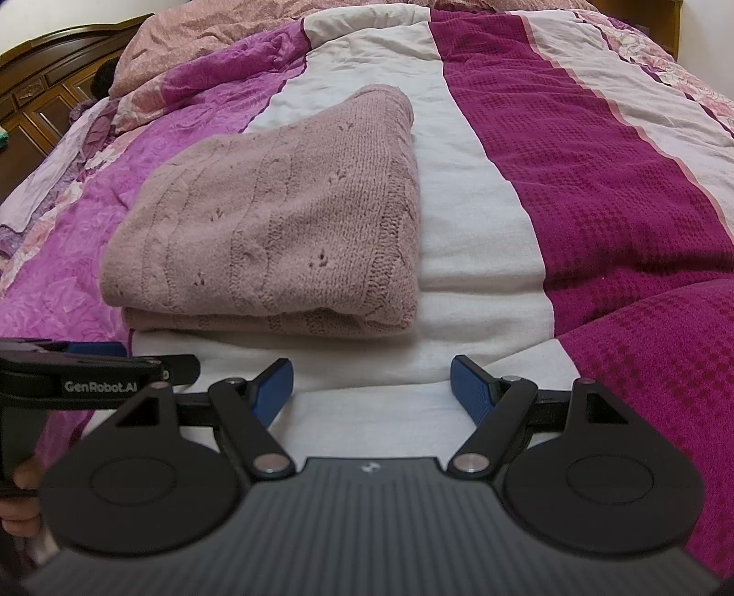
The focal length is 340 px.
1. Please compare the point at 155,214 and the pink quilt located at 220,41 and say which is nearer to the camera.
The point at 155,214 is nearer the lens.
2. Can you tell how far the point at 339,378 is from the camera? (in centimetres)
16.5 centimetres, roughly.
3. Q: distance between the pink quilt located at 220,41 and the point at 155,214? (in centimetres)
About 88.8 centimetres, straight-line.
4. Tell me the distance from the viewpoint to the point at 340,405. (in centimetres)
Looks like 15.5 centimetres.
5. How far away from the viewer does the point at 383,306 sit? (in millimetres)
Roughly 147 millimetres.
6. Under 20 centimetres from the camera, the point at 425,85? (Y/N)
N
